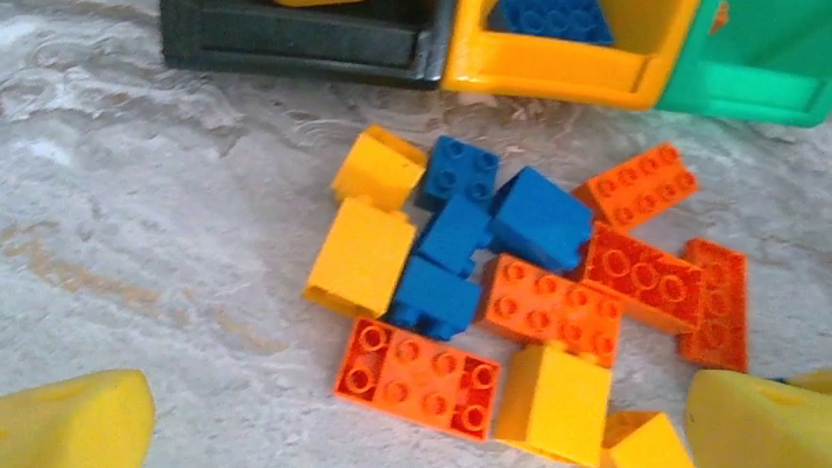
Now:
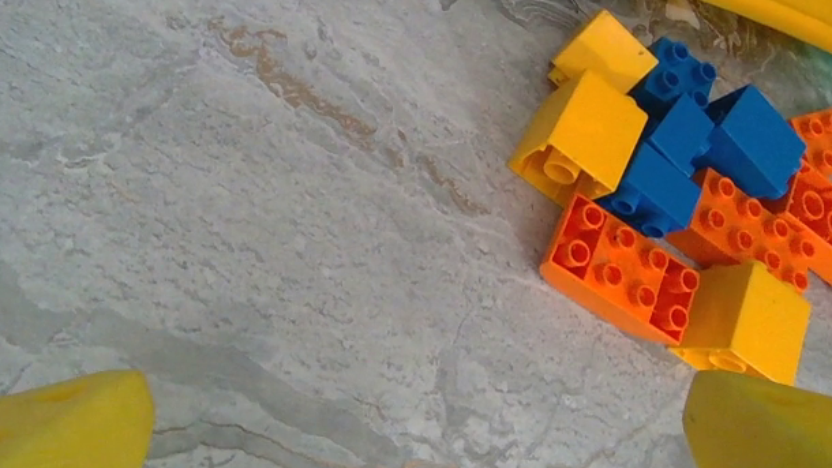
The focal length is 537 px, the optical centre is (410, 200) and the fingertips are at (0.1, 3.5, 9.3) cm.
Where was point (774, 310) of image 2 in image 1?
[570, 390]
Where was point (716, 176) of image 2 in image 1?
[509, 261]
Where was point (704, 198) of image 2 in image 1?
[497, 287]
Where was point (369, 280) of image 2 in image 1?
[165, 446]
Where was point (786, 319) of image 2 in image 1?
[585, 397]
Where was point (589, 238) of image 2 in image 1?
[372, 360]
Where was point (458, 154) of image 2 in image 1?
[248, 297]
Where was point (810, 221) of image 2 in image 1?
[615, 280]
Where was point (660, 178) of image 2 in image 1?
[433, 286]
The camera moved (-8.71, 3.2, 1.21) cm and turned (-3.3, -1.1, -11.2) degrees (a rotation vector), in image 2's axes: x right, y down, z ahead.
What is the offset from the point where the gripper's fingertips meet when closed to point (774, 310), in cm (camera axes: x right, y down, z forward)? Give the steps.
In image 1: (570, 390)
Lens distortion: small
With the camera's turn undone = (570, 390) rotated by (3.3, 1.1, 11.2) degrees = (541, 385)
Shift in x = 541 - 774 = -233 px
Pixels from centre = 541 - 410 = 131 px
Depth = (focal length × move right - pixels from centre × move ahead) / shift = (537 × (-8.71) - 131 × 1.21) / (-233) = (-4677.27 - 158.51) / (-233) = -4835.78 / (-233) = 20.8 cm
Right of the camera ≈ 14.3 cm
Down from the camera ≈ 4.3 cm
Offset = (right, down, depth) - fingertips = (14.3, 4.3, 20.8) - (0.1, 3.5, 9.3) = (14.2, 0.8, 11.5) cm
If I closed now, would that point be between the fingertips? no
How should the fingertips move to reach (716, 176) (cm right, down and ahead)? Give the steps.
In image 1: (509, 261)
Lens distortion: small
With the camera's turn undone = (509, 261) rotated by (3.3, 1.1, 11.2) degrees = (508, 249)
Shift in x = 508 - 716 = -208 px
Pixels from centre = 508 - 410 = 98 px
Depth = (focal length × move right - pixels from centre × move ahead) / shift = (537 × (-8.71) - 98 × 1.21) / (-208) = (-4677.27 - 118.58) / (-208) = -4795.85 / (-208) = 23.1 cm
Right of the camera = (x - centre x) × depth / focal length = (716 - 410) × 23.1 / 537 = 13.2 cm
Down from the camera = (y - centre y) × depth / focal length = (176 - 200) × 23.1 / 537 = -1.0 cm
Offset = (right, down, depth) - fingertips = (13.2, -1.0, 23.1) - (0.1, 3.5, 9.3) = (13.1, -4.5, 13.8) cm
If I closed now, would that point be between the fingertips? no
